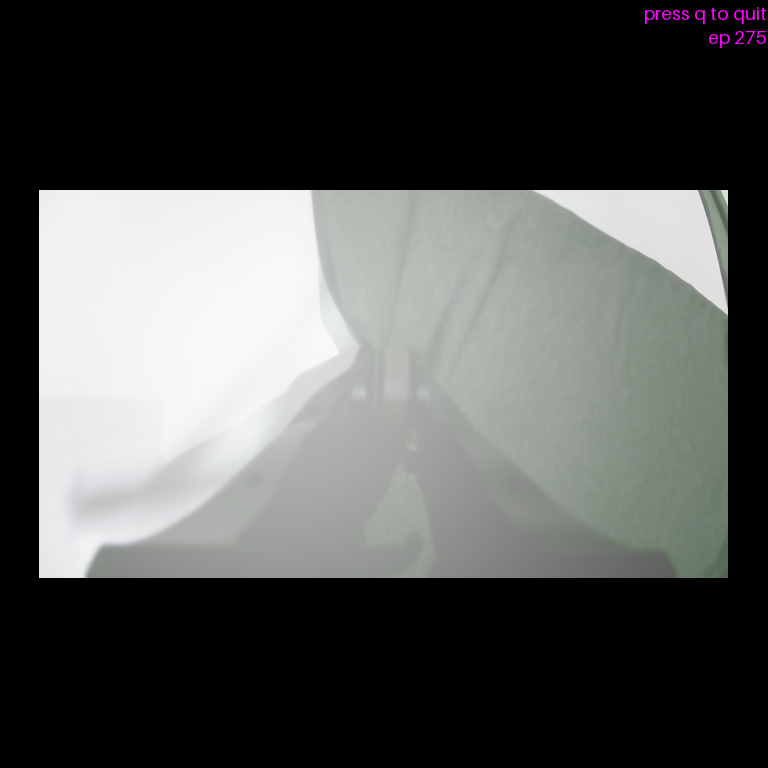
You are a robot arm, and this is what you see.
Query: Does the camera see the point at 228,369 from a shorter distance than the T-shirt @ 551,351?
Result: yep
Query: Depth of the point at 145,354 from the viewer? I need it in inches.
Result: The point at 145,354 sits about 3.7 in away.
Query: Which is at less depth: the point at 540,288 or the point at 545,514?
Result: That's the point at 545,514.
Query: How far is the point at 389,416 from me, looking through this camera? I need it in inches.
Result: 3.9 in or so.
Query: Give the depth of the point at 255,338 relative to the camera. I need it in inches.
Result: 4.1 in, roughly.
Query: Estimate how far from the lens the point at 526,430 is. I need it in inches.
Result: I'd estimate 5.7 in.
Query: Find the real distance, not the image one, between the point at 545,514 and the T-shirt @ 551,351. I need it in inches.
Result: Just about 4.8 in.
